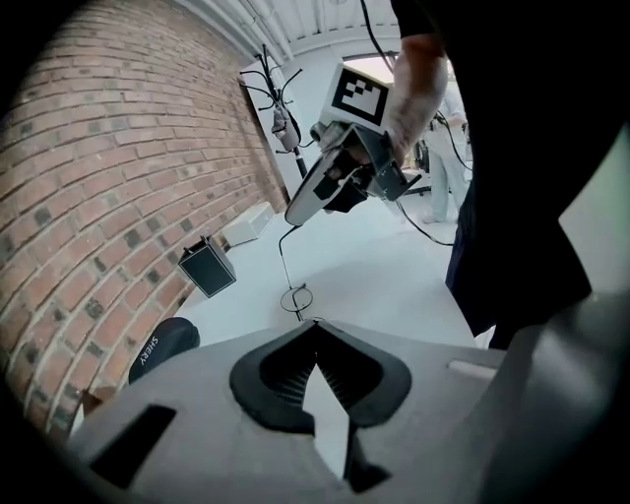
Q1. When you look at this picture and think about how far things are from the camera, which would you say is nearer, the surface at (x=293, y=310) or the surface at (x=259, y=131)?
A1. the surface at (x=293, y=310)

Q2. How far does the camera sit from the surface at (x=200, y=149)?
A2. 18.9in

Q3. Checking: how far is the surface at (x=278, y=140) from my camera right now?
A3. 39.3in

Q4. In the actual world, the surface at (x=293, y=310) is how far from the surface at (x=291, y=338)?
A4. 6.2in

Q5. Tell me the distance between the camera and the surface at (x=291, y=338).
A5. 3.1in

Q6. What's the as-the-crow-flies distance from the surface at (x=407, y=296) to the surface at (x=328, y=221)?
A6. 13.1in

Q7. Camera-to-surface at (x=407, y=296) range?
A7. 7.2in

Q8. camera to the surface at (x=328, y=221) distance pls
A8. 18.4in

